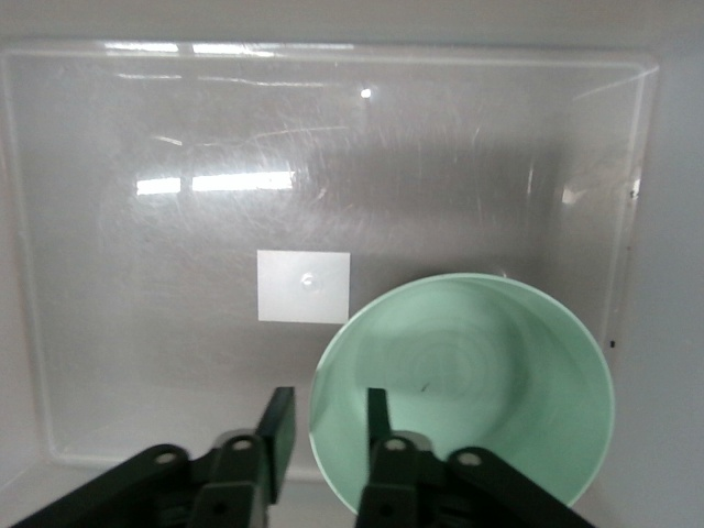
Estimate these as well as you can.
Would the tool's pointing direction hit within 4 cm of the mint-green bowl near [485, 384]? no
